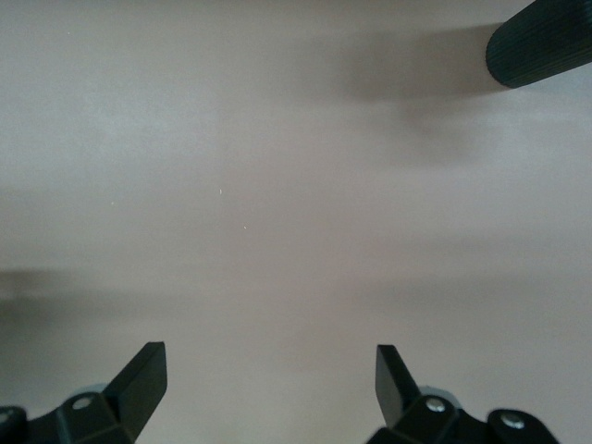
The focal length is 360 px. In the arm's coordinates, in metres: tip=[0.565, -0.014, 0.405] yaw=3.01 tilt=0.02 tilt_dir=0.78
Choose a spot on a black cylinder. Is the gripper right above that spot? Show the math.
Black cylinder: pixel (546, 41)
Going straight down, the gripper lands at: (291, 228)
Error right in the picture ≈ 0.282 m
Error up in the picture ≈ 0.223 m
Picture right, in the arm's axes = (cos(yaw), sin(yaw)) = (cos(3.01), sin(3.01)) = (-0.991, 0.131)
Picture up, in the arm's axes = (-sin(yaw), cos(yaw)) = (-0.131, -0.991)
Move = error right × picture right + error up × picture up = 0.282 × (-0.991, 0.131) + 0.223 × (-0.131, -0.991) = (-0.309, -0.184) m
Goal = tip + move = (0.565, -0.014) + (-0.309, -0.184) = (0.256, -0.198) m
Length of the move = √((-0.309)² + (-0.184)²) = 0.360 m
Lined up (within 0.02 m)? 0.360 ≥ 0.02, so no
